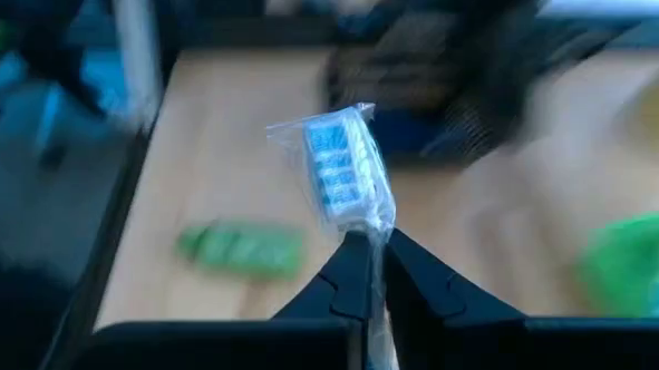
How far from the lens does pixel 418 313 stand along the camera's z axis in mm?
67

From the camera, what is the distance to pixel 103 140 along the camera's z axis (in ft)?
1.15

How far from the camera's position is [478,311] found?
2.30 inches

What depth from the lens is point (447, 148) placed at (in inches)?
12.41

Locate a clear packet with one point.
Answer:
[340, 168]

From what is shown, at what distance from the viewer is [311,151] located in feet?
0.39

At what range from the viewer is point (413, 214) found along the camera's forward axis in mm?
310

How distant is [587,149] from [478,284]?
0.19 metres

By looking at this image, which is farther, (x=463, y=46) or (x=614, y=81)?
(x=614, y=81)

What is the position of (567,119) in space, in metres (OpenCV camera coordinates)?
(0.246, -0.067, 0.359)

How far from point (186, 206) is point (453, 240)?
0.750 feet

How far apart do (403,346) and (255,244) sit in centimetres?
20.5

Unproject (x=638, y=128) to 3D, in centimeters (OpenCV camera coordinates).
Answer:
(31.6, -5.8, 35.1)

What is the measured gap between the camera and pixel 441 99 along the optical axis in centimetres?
33.5

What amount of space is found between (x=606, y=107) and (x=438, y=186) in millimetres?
217

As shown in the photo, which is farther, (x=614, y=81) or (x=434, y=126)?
(x=614, y=81)

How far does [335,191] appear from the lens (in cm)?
10.9

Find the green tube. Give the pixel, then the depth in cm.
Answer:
(240,250), 27.0 cm

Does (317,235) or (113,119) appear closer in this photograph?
(317,235)
